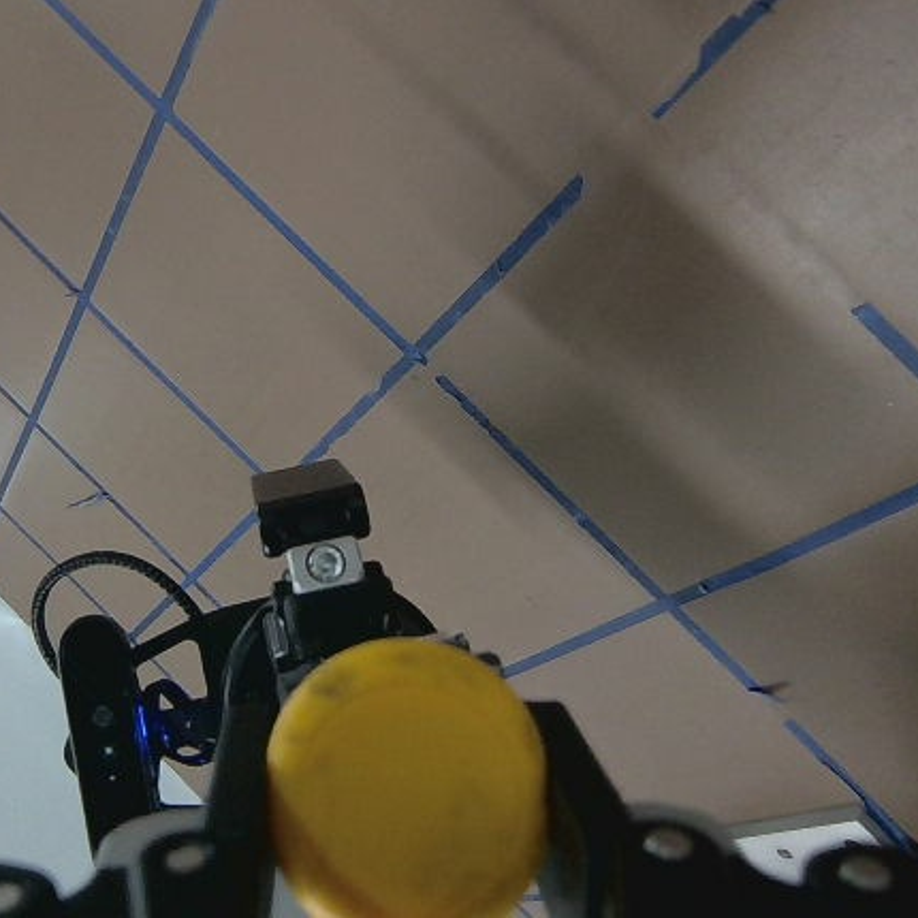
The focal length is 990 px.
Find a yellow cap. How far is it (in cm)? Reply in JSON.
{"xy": [406, 758], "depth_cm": 13.1}
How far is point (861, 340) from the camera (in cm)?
49.0
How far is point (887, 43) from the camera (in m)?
0.412
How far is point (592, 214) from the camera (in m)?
0.536
